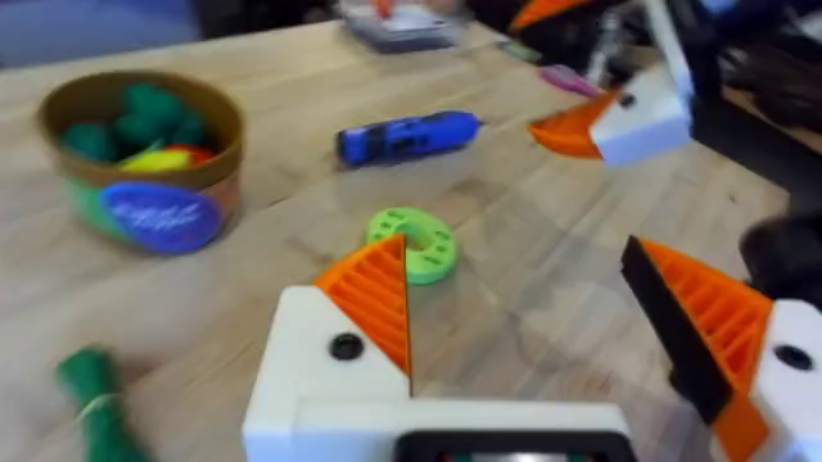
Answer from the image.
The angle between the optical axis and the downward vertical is 49°.
